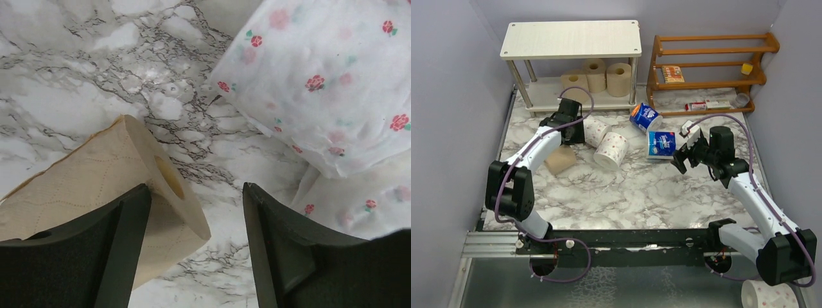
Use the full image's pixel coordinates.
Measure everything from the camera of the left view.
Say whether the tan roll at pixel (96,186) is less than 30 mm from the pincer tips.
No
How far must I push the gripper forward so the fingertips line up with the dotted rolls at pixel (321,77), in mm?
34 mm
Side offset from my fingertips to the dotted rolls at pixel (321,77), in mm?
Right: 67 mm
